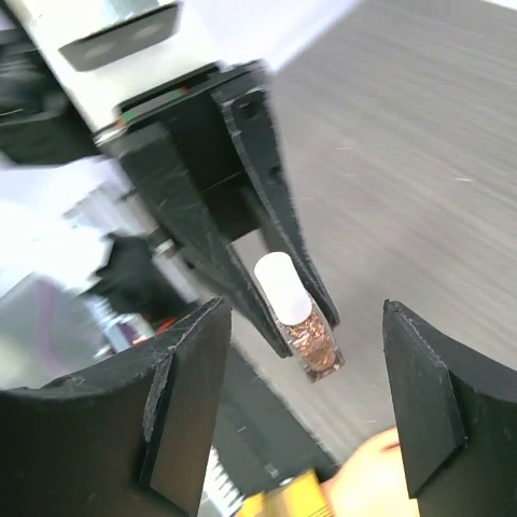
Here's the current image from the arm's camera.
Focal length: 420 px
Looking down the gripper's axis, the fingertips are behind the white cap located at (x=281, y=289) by 0.013 m.
